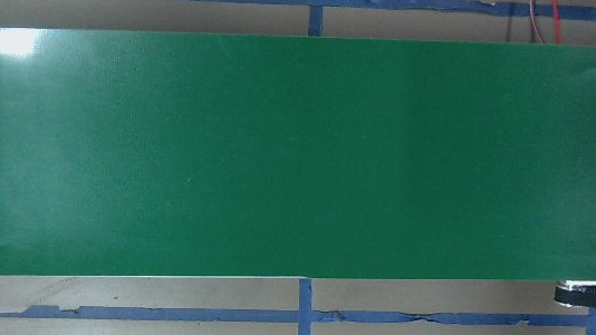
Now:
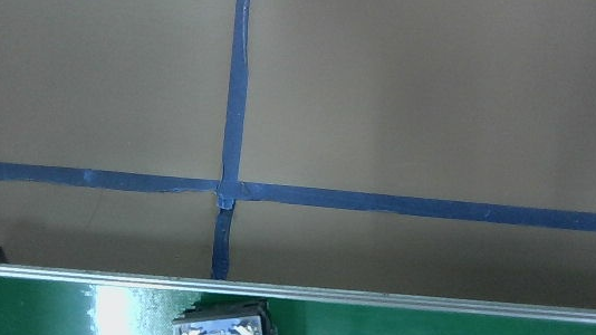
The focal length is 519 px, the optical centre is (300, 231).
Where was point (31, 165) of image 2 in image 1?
out of view
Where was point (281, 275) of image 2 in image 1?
hidden
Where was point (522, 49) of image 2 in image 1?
out of view
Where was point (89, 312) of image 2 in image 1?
out of view
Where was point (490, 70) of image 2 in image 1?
out of view
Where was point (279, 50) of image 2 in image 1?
out of view
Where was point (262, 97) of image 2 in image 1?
out of view
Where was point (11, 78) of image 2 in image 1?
out of view
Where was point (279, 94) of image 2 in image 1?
out of view
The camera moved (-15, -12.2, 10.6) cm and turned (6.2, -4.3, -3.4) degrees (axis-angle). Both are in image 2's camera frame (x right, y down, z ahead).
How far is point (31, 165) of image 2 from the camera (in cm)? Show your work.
In image 1: out of view, so can't triangulate
Depth by eye ≈ 29.1 cm
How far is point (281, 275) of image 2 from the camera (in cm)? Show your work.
In image 1: hidden, so can't triangulate
Depth by eye ≈ 29.1 cm
